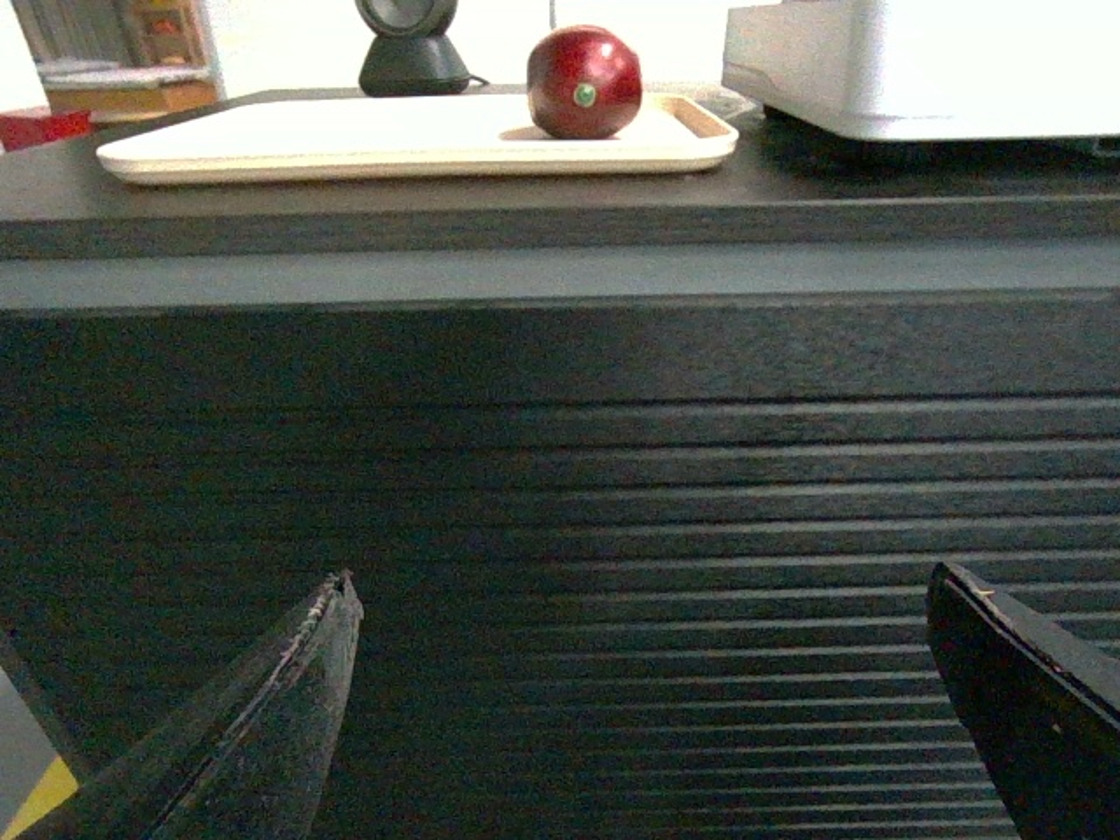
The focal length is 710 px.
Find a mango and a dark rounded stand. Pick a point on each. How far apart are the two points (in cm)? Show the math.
Mango: pixel (585, 79), depth ≈ 33.9 cm
Dark rounded stand: pixel (410, 51), depth ≈ 58.4 cm
Gap in the image plane ≈ 20.7 cm
Depth gap = 58.4 - 33.9 = 24.5 cm
Total distance = √(gap in the image plane² + depth gap²) = √(20.7² + 24.5²) = 32.1 cm
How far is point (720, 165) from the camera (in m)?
0.331
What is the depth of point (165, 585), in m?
0.360
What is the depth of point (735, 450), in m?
0.315
